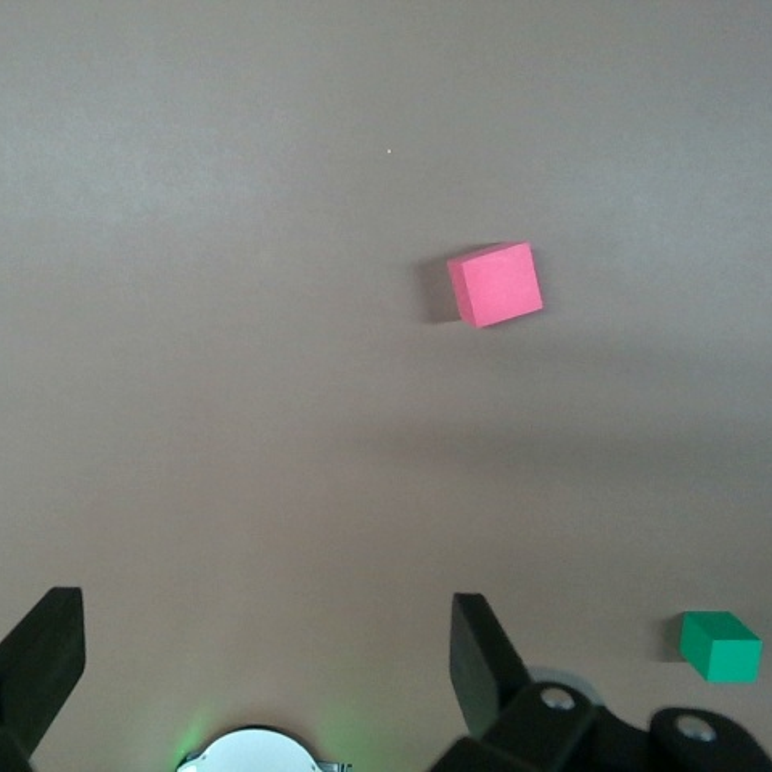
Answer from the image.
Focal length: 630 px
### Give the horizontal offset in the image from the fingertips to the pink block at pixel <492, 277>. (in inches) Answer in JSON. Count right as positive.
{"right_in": 6.6}

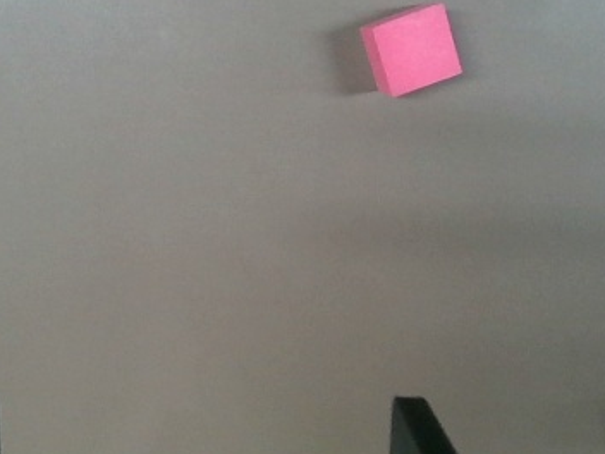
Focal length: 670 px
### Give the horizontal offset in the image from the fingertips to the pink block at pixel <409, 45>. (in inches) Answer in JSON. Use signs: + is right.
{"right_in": 5.8}

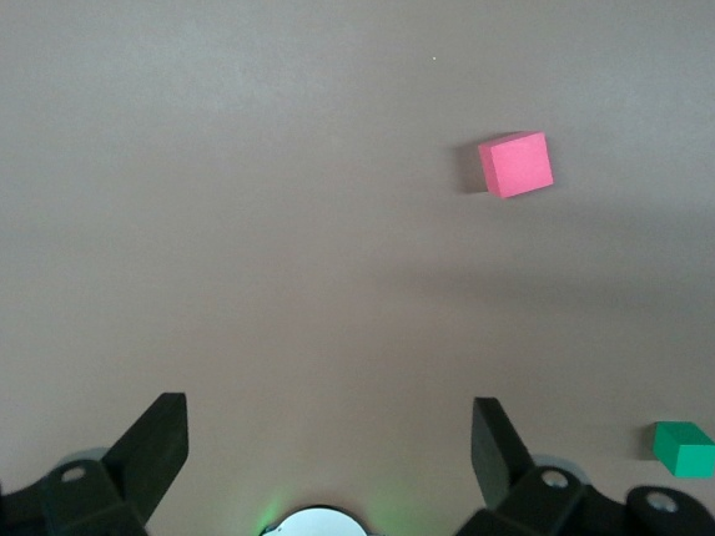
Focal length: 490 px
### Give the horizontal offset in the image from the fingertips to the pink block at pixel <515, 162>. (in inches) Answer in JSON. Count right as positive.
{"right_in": 7.1}

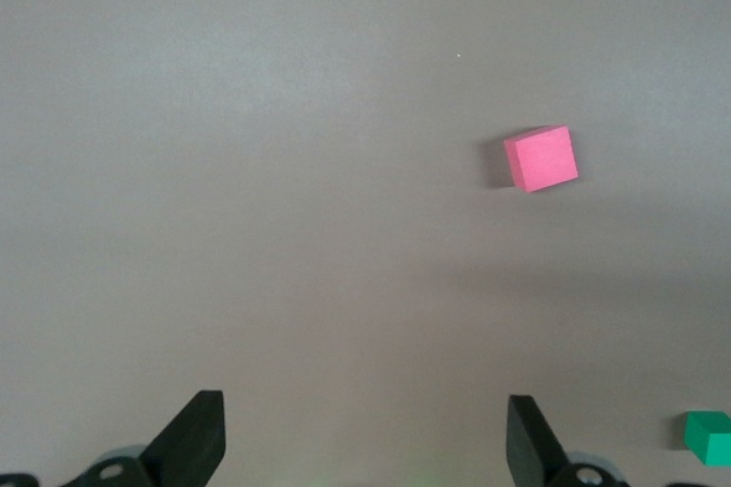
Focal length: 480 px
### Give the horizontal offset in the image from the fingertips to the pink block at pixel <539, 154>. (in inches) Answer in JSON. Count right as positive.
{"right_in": 6.6}

